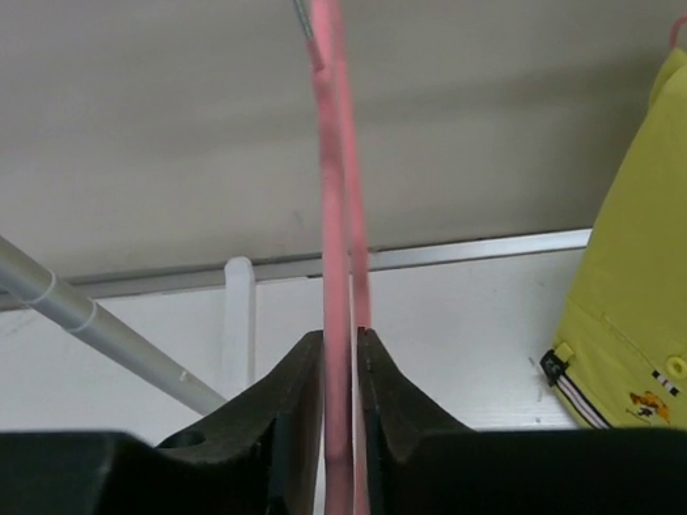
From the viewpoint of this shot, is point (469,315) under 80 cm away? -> yep
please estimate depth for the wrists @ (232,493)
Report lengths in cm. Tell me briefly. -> 4.8 cm or so.
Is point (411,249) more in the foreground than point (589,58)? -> nope
